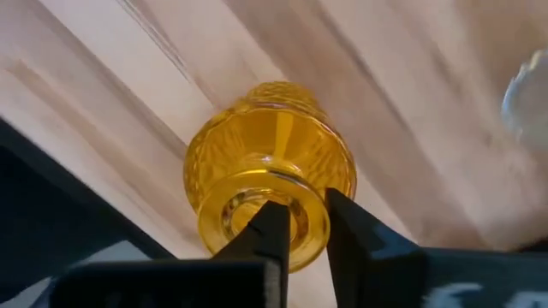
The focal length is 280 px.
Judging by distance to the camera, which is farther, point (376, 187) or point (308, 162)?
point (376, 187)

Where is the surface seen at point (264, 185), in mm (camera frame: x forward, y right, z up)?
(89, -5, -10)

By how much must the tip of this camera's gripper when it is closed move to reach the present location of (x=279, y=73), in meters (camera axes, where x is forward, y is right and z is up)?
(0.066, -0.010, 0.070)

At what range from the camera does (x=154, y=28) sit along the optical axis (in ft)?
0.556

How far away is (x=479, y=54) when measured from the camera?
6.38 inches

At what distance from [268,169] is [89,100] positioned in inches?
6.74

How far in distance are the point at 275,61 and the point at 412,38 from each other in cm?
8.1

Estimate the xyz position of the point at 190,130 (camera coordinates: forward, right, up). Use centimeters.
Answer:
(19.7, -6.3, 1.7)

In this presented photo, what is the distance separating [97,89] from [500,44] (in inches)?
10.04

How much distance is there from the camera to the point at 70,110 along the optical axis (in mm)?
198

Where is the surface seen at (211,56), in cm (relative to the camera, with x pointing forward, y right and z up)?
(17.4, -4.3, 6.2)

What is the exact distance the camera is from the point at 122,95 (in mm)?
190

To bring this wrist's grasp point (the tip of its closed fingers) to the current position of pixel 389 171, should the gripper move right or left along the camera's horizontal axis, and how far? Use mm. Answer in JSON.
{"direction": "right", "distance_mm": 68}

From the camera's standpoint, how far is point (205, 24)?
0.166 metres

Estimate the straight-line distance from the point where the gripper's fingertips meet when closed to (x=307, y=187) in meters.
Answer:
0.022

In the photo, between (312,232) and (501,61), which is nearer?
(312,232)

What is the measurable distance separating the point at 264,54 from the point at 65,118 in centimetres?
15.3

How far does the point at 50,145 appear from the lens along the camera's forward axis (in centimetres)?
21.2

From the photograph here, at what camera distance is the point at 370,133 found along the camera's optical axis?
7.40 inches

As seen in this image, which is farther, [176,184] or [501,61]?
[176,184]

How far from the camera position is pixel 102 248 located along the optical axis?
10.06 inches

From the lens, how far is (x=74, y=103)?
19.5 centimetres

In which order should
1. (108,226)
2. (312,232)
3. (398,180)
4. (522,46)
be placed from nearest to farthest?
1. (312,232)
2. (522,46)
3. (398,180)
4. (108,226)

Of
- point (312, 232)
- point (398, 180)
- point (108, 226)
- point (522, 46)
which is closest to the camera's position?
point (312, 232)

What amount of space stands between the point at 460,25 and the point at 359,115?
0.074 meters

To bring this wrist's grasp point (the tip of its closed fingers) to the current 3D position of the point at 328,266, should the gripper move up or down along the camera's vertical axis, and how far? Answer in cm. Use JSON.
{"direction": "down", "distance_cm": 8.0}

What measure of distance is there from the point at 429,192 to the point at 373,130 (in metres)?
0.067
